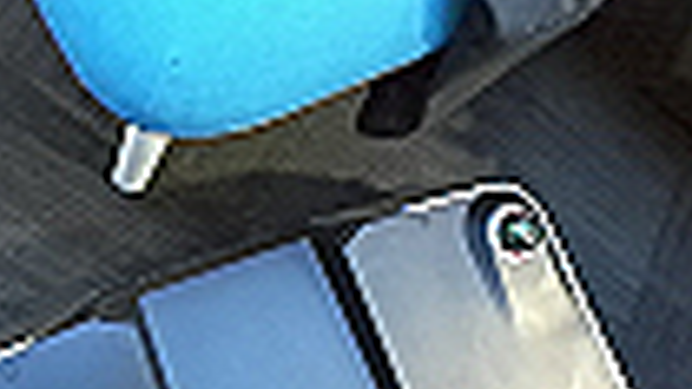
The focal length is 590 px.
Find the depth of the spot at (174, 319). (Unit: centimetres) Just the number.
51.6
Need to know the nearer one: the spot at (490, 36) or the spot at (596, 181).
spot at (490, 36)
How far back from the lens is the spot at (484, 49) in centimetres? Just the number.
45.7
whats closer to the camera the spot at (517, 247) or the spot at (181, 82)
spot at (181, 82)
